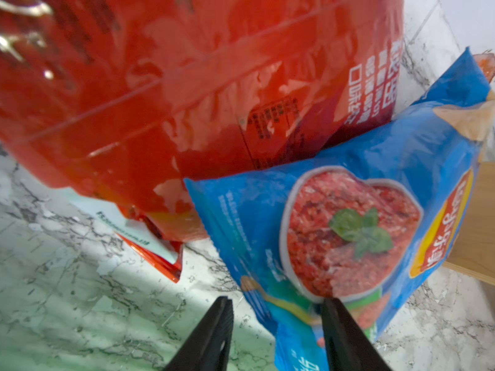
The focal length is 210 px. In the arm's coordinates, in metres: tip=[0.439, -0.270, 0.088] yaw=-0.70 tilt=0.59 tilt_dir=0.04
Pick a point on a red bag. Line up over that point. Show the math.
Red bag: pixel (170, 96)
Spot straight below the gripper: (277, 306)
Offset right in the image ≈ -0.041 m
Offset up in the image ≈ 0.081 m
Image right, in the arm's axes = (cos(yaw), sin(yaw)) = (cos(-0.70), sin(-0.70)) = (0.765, -0.644)
Image up, in the arm's axes = (-sin(yaw), cos(yaw)) = (0.644, 0.765)
Move = offset right × image right + offset up × image up = -0.041 × (0.765, -0.644) + 0.081 × (0.644, 0.765) = (0.021, 0.088) m
Target = tip + move = (0.439, -0.270) + (0.021, 0.088) = (0.460, -0.182) m
Distance to move = √(0.021² + 0.088²) = 0.090 m
Lined up to begin with (within 0.02 m)? 0.090 ≥ 0.02, so no
